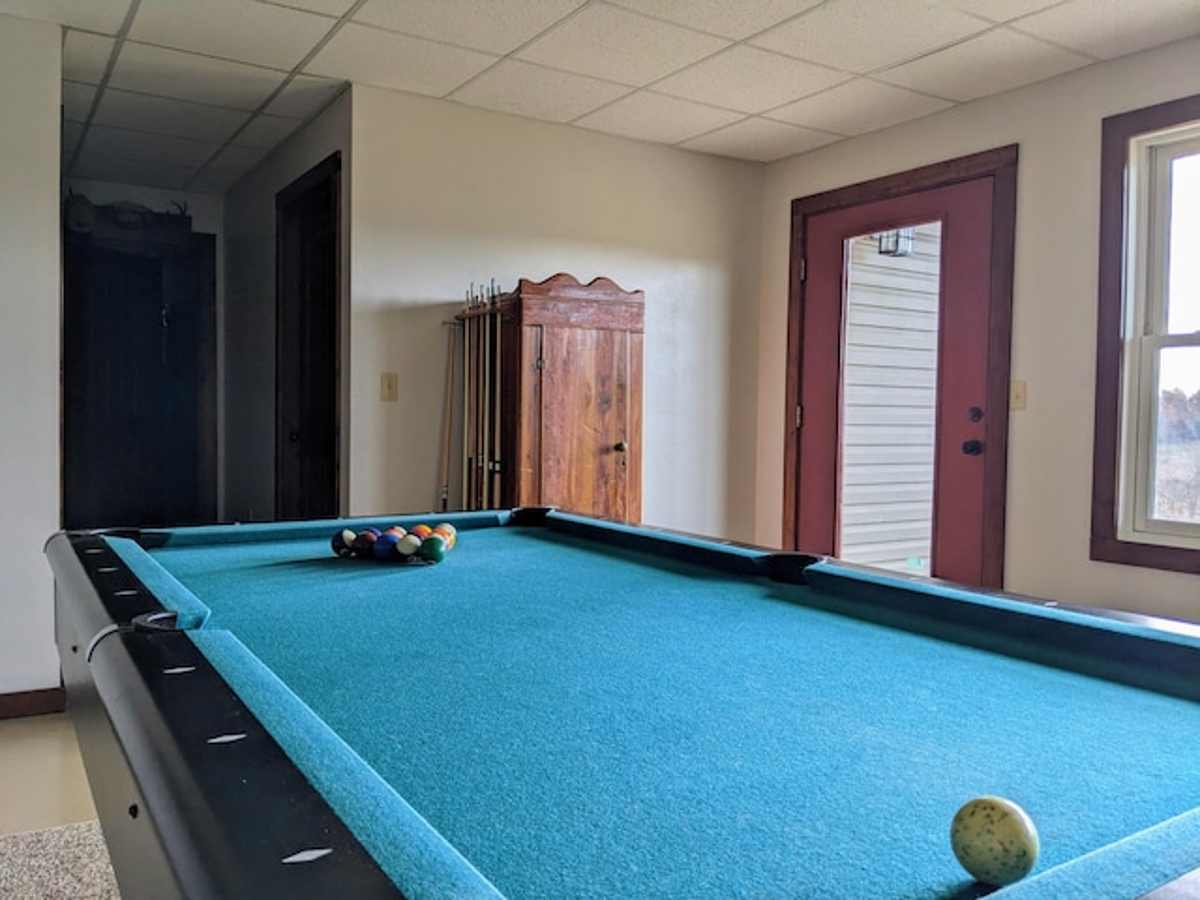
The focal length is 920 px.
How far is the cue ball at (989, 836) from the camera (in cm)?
66.3
